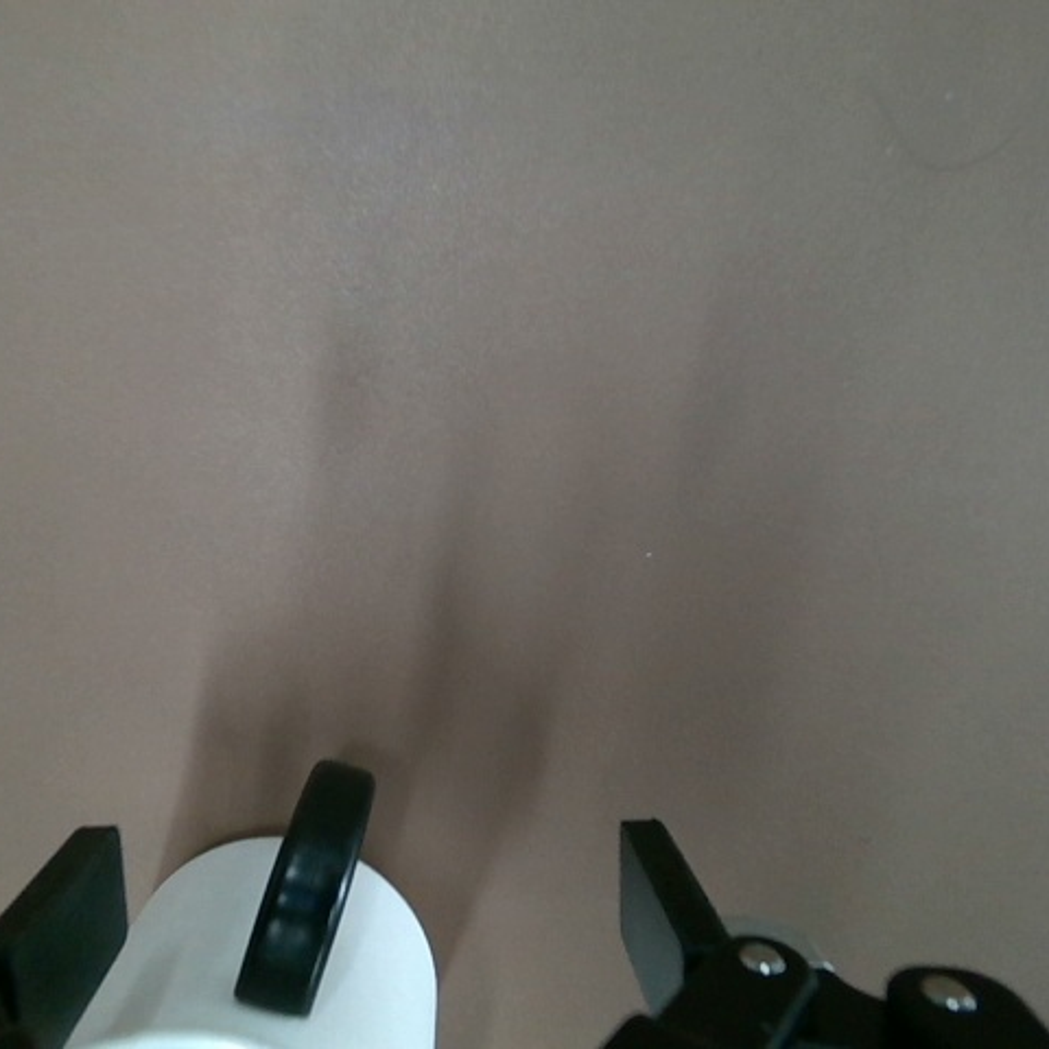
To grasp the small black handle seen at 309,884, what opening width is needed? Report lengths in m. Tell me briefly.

Around 0.017 m, I'd say.

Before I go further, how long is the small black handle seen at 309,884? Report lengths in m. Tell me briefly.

Estimated 0.053 m.

